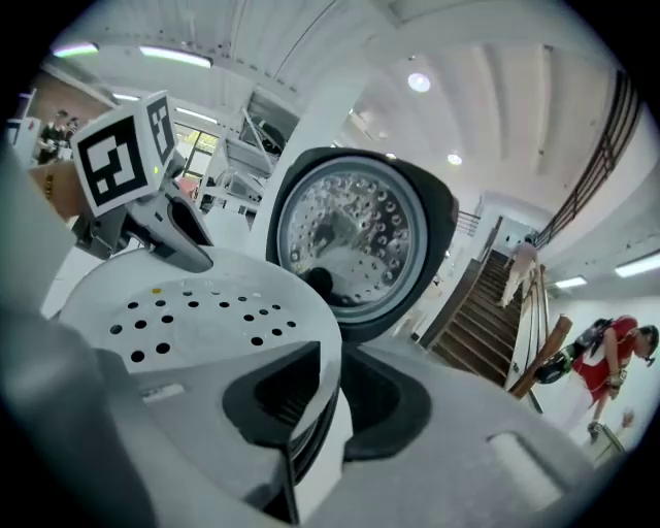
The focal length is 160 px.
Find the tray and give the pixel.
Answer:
(196, 299)

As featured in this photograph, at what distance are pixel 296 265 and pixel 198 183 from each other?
5.806m

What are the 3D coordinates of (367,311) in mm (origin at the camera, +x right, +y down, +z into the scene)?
(49, 63, 201)

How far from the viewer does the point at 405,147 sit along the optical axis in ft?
16.635

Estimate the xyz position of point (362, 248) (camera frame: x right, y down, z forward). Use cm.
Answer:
(4.1, -2.2, 20.3)

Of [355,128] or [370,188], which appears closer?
[370,188]

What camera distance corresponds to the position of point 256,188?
1323 millimetres

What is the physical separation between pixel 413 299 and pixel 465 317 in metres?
2.972

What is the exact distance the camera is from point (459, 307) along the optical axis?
221.8cm

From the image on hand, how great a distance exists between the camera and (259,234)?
3.323 ft

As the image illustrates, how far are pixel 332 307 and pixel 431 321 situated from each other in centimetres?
210.5

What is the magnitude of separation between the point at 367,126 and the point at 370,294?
6863 mm

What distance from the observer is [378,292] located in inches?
7.66

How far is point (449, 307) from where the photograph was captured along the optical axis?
164.6 cm

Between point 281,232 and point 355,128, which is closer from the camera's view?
point 281,232

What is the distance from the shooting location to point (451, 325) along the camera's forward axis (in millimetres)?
1972

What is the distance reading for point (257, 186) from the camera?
1327mm

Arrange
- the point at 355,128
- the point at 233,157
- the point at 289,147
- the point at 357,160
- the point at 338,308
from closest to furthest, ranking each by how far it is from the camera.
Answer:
the point at 357,160 < the point at 338,308 < the point at 289,147 < the point at 233,157 < the point at 355,128
